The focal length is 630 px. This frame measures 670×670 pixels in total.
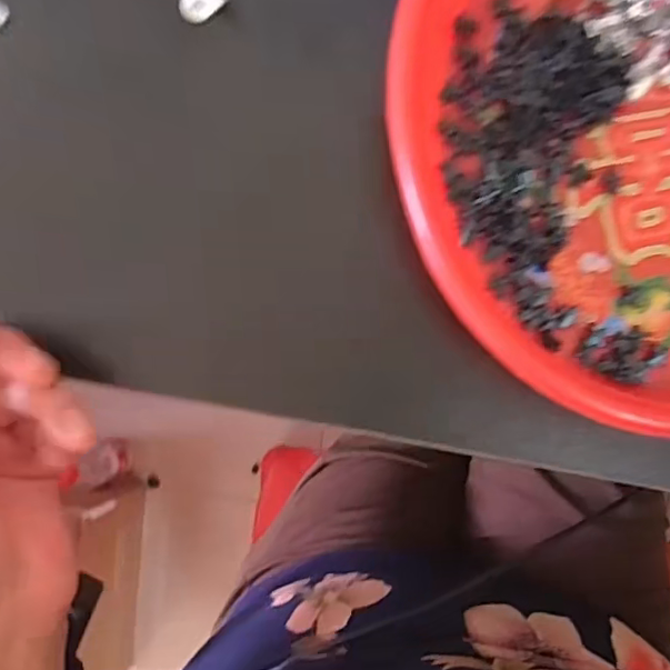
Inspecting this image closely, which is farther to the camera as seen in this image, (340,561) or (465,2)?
(340,561)

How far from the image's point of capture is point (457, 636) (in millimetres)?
311

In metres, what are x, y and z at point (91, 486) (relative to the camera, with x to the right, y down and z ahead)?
(-0.321, 0.214, 0.896)

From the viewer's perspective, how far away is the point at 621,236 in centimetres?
25.8

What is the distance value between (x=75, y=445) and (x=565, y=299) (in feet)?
0.637

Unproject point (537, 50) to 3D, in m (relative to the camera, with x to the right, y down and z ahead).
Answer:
(0.083, -0.110, 0.259)

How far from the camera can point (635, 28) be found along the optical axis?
0.259 meters

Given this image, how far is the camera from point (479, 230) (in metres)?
0.256

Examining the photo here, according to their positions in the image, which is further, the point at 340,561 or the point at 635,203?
the point at 340,561

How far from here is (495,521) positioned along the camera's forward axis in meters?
0.417

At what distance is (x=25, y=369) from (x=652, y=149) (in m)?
0.257

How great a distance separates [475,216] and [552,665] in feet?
0.748

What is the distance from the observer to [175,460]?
1.043m

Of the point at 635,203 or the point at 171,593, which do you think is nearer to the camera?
the point at 635,203

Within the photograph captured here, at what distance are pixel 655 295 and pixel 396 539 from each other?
0.235 meters

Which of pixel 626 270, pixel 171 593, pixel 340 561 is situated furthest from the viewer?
pixel 171 593

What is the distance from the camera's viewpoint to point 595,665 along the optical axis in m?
0.301

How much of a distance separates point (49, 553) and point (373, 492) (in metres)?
0.224

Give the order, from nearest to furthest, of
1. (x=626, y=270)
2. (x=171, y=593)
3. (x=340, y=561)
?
(x=626, y=270)
(x=340, y=561)
(x=171, y=593)

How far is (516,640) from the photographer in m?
0.306

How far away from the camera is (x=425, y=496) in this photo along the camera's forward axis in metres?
0.433

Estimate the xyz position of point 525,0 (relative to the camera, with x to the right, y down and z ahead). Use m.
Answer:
(0.079, -0.131, 0.268)
